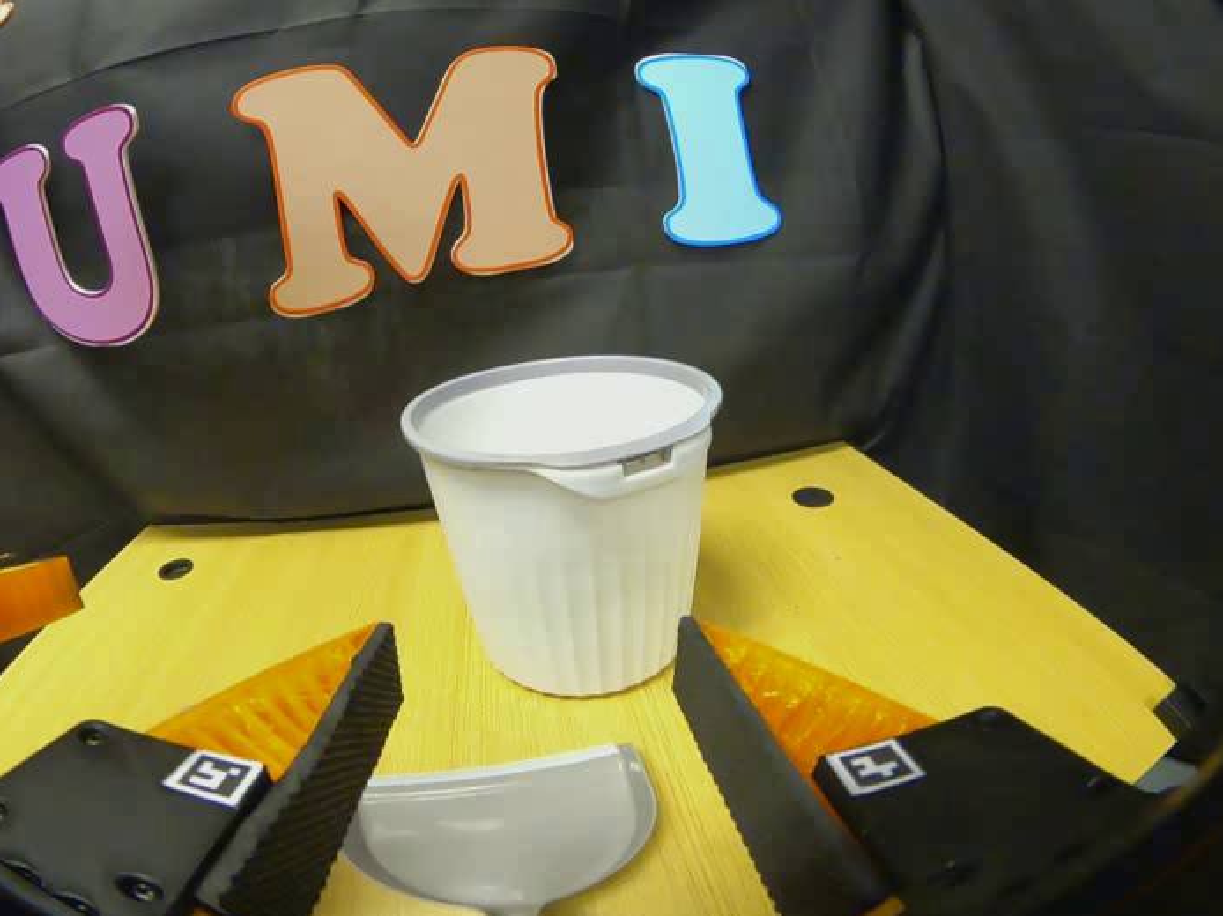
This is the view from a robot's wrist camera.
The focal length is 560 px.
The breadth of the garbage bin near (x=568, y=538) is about 0.168 metres.
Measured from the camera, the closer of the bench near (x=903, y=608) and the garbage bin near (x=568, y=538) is the garbage bin.
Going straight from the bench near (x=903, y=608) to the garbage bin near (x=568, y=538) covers 0.363 metres.
